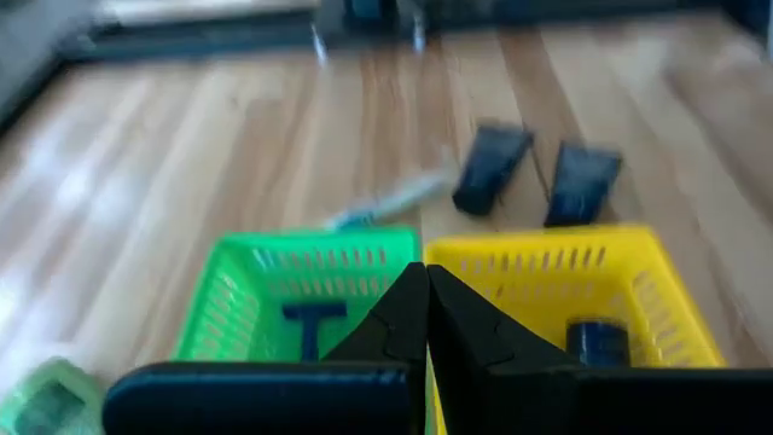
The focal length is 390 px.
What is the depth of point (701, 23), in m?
0.400
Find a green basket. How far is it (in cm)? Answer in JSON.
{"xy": [242, 301], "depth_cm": 22.4}
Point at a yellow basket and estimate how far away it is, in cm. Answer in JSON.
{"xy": [628, 284], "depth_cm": 19.9}
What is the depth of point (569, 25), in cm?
41.9
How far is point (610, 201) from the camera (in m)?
0.276
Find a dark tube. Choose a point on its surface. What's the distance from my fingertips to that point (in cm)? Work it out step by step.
Where the fingertips would meet: pixel (425, 289), depth ≈ 11.0 cm
Dark tube: pixel (594, 341), depth ≈ 18.9 cm
Ahead = object depth - fingertip depth = 18.9 - 11.0 = 7.9 cm
Right of the fingertips ≈ 9.0 cm
Down from the fingertips ≈ 3.9 cm
Straight-line distance = √(ahead² + right² + down²) = √(7.9² + 9.0² + 3.9²) = 12.6 cm
